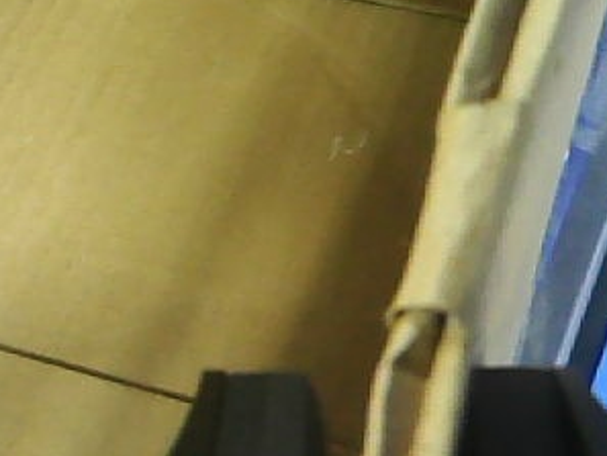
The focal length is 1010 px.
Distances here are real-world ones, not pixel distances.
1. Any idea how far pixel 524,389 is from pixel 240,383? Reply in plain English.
Straight-line distance, pixel 524,389 to pixel 240,383: 30 millimeters.
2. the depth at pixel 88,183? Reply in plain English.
By my estimate, pixel 88,183 is 332 millimeters from the camera.
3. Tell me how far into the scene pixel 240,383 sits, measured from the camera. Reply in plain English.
The scene depth at pixel 240,383 is 111 millimeters.
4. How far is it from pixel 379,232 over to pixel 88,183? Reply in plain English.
As the crow flies, pixel 379,232 to pixel 88,183 is 95 millimeters.
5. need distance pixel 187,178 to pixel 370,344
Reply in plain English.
The segment joining pixel 187,178 and pixel 370,344 has a length of 81 millimeters.
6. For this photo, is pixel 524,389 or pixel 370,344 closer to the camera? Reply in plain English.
Depth-wise, of pixel 524,389 and pixel 370,344, the nearer is pixel 524,389.
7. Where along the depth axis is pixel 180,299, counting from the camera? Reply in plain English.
The camera is separated from pixel 180,299 by 312 millimeters.
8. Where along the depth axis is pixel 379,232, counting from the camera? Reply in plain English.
Along the camera's viewing axis, pixel 379,232 is 314 millimeters out.
